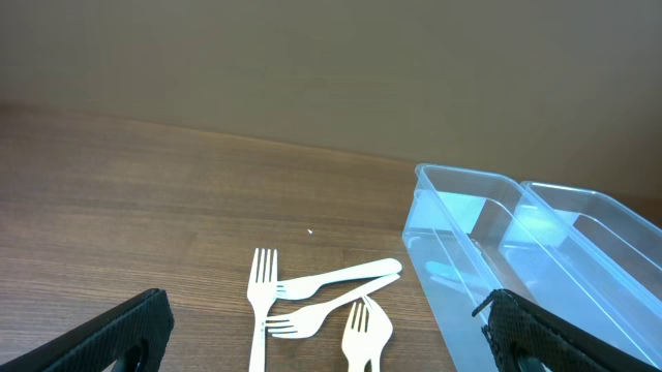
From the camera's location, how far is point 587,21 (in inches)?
21.25

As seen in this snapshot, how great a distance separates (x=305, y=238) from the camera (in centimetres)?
39.6

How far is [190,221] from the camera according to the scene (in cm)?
38.2

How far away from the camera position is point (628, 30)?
0.55 m

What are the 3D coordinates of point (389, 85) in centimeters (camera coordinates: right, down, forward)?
(10.4, -17.6, 58.1)

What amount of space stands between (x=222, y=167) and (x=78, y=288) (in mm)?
254

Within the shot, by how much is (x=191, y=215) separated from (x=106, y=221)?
8.6cm

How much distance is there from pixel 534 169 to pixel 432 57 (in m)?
0.33

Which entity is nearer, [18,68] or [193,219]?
[193,219]

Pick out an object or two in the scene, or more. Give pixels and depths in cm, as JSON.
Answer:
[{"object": "plain brown wall", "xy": [309, 62], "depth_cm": 55.5}]

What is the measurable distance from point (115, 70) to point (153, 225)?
1.095 ft

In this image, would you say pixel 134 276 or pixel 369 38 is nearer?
pixel 134 276

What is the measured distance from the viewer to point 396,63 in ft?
1.84

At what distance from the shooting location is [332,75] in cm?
56.8

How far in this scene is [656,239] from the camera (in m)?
0.37

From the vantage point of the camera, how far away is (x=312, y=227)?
415 mm

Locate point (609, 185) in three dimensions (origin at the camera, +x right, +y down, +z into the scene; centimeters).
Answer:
(60.2, -0.3, 71.3)

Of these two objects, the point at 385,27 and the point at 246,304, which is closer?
the point at 246,304
